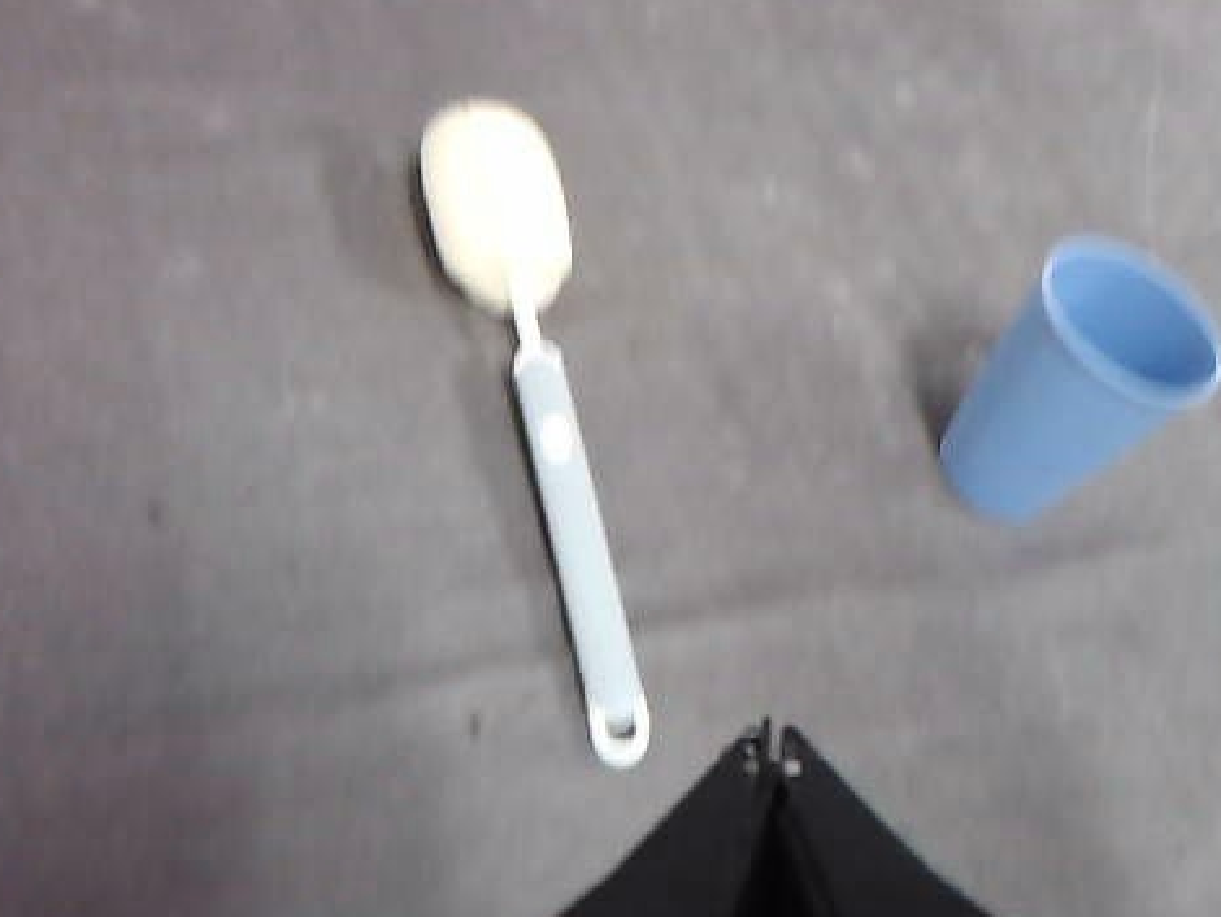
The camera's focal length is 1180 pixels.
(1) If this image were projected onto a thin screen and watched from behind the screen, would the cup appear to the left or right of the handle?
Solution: left
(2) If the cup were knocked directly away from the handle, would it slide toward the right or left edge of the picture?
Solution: right
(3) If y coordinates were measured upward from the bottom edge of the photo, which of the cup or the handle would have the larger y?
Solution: the cup
